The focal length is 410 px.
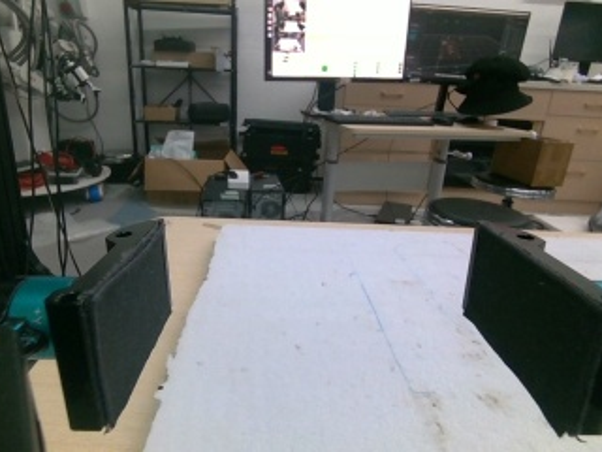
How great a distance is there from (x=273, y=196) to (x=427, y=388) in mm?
1537

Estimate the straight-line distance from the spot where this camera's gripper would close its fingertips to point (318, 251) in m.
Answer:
0.301

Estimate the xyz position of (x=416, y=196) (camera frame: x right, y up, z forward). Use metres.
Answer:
(0.612, 0.155, 2.210)

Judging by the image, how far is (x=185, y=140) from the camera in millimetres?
2530

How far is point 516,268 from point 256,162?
271.2 cm

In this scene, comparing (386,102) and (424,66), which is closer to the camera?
(424,66)

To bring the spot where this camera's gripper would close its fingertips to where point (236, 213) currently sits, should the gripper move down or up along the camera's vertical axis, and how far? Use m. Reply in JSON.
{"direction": "up", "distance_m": 0.053}

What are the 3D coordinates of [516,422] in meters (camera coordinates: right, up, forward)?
(0.113, -0.103, 0.219)

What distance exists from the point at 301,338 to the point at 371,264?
0.459 feet

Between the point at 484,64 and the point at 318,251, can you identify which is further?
the point at 484,64

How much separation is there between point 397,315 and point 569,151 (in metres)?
1.655

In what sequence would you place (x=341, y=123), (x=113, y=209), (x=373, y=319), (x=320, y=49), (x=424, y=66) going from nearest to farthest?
(x=373, y=319), (x=341, y=123), (x=320, y=49), (x=424, y=66), (x=113, y=209)

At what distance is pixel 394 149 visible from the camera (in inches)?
102.08

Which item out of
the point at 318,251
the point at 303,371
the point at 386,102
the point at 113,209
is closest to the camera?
the point at 303,371

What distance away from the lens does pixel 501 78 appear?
161.4cm

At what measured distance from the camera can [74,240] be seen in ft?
6.389

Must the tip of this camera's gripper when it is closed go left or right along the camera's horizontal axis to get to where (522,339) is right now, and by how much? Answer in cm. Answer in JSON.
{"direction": "right", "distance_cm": 4.3}

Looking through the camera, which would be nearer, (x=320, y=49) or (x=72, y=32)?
(x=320, y=49)

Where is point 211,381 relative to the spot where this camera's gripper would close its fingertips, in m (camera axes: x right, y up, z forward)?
(-0.055, -0.081, 0.117)

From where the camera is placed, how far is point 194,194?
2.529 m

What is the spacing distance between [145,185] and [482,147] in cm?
193.7

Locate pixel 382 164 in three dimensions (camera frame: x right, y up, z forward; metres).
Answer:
(0.405, 0.305, 2.068)

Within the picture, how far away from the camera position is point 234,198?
153.7 centimetres

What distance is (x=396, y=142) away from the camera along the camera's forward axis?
8.468 feet

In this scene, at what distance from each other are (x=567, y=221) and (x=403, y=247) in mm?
2760

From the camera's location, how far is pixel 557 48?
286.2 cm

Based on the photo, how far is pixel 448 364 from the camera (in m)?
0.261
